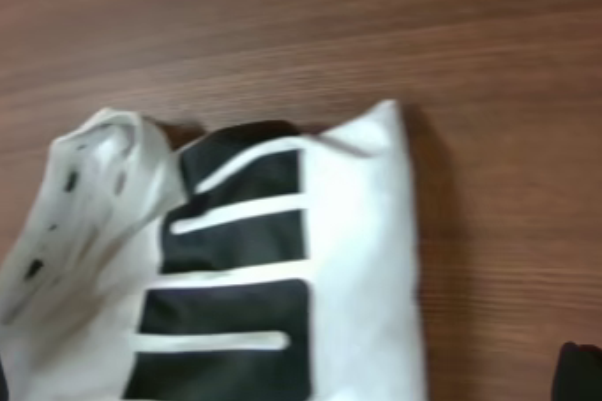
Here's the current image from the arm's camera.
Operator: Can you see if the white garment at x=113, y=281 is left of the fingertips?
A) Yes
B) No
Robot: A) Yes
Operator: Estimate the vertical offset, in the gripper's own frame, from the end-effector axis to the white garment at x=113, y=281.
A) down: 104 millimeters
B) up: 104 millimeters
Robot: A) down: 104 millimeters
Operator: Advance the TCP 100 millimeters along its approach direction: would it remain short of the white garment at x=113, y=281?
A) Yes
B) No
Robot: A) Yes
